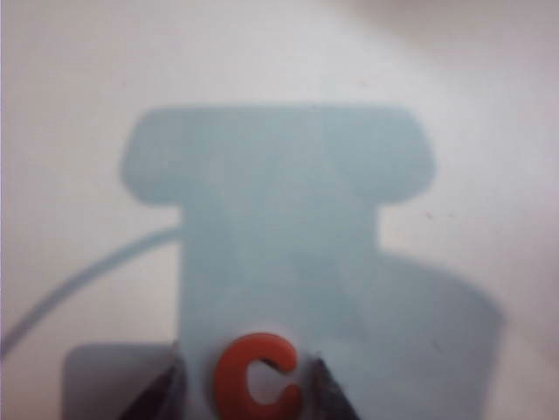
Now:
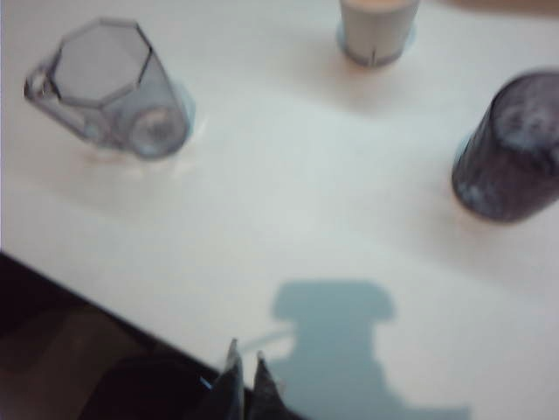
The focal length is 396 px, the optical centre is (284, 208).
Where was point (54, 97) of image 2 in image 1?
out of view
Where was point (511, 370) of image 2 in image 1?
out of view
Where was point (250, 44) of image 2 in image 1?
out of view
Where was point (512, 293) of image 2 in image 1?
out of view
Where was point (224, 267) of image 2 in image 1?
out of view
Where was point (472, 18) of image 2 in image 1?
out of view
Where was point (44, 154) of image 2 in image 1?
out of view
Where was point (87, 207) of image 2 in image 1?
out of view
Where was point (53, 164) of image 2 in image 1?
out of view
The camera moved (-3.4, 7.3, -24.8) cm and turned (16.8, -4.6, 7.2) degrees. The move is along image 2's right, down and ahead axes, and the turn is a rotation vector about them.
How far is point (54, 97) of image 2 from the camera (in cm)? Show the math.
Match in image 1: out of view, so can't triangulate
Depth by eye ≈ 28.5 cm
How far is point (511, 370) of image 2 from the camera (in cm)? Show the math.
Match in image 1: out of view, so can't triangulate
Depth by eye ≈ 27.7 cm
